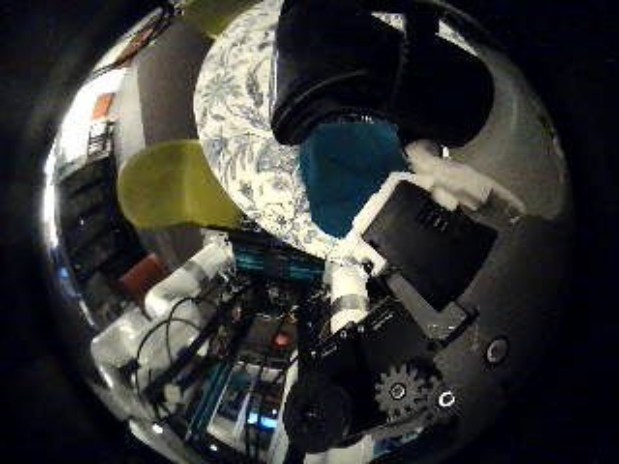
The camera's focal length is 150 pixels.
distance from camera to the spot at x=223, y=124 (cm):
26.6
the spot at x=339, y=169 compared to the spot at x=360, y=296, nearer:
spot at x=339, y=169
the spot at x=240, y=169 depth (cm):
30.7
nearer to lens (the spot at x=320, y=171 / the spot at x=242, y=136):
spot at x=320, y=171
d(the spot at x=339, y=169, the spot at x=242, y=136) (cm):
22.9
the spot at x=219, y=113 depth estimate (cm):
25.5
